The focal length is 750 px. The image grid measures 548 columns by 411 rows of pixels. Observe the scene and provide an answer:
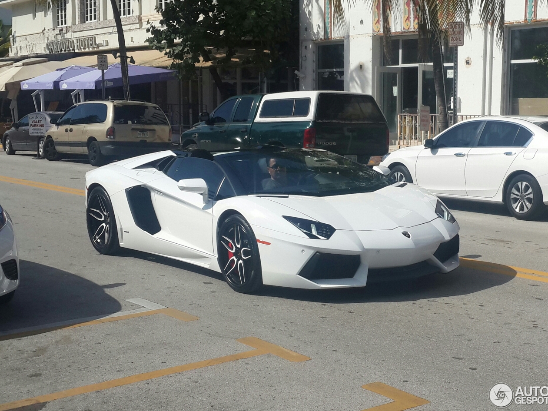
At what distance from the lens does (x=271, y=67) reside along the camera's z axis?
1068 inches

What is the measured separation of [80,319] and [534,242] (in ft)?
18.8

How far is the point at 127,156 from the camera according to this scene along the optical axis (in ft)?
67.1

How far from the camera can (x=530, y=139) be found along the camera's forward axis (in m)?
11.0

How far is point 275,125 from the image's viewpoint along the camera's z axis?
599 inches

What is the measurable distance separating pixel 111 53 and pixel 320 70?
45.6 feet

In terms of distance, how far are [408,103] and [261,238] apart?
718 inches

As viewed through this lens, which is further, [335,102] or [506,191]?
[335,102]

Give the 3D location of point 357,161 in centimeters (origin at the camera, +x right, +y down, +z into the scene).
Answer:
(163, -86, 1456)

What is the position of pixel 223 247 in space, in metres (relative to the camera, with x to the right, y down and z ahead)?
(-0.45, 0.38, 6.70)

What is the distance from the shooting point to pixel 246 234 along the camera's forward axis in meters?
6.40

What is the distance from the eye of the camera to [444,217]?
22.4 feet

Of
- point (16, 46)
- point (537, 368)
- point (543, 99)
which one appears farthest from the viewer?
point (16, 46)

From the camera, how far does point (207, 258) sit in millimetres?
6977

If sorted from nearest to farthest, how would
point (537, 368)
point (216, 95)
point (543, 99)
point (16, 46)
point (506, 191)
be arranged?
point (537, 368) → point (506, 191) → point (543, 99) → point (216, 95) → point (16, 46)

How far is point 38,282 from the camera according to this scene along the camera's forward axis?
23.7 feet

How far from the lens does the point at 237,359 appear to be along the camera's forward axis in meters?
4.84

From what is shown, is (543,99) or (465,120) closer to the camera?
(465,120)

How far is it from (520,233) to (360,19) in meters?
15.6

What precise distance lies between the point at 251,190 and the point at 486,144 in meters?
6.00

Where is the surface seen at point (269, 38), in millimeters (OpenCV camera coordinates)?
(-167, -5810, 26063)

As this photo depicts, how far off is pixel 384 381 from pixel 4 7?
153 feet

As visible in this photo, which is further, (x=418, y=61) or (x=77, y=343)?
(x=418, y=61)
